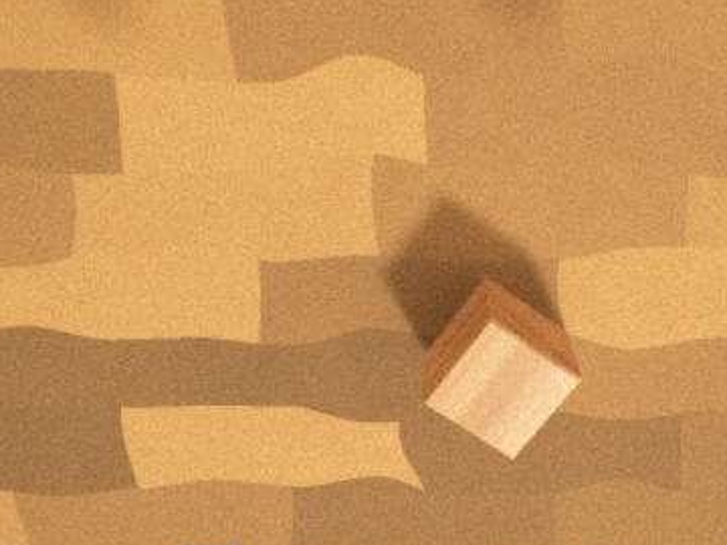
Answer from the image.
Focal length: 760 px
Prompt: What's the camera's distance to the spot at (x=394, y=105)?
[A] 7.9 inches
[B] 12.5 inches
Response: [A] 7.9 inches

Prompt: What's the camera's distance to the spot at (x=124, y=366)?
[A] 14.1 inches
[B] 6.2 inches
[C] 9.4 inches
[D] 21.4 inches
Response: [C] 9.4 inches

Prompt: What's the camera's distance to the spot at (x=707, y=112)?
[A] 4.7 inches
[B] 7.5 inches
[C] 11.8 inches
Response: [B] 7.5 inches

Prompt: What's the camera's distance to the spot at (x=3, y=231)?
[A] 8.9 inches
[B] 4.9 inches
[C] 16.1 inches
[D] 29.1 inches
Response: [A] 8.9 inches

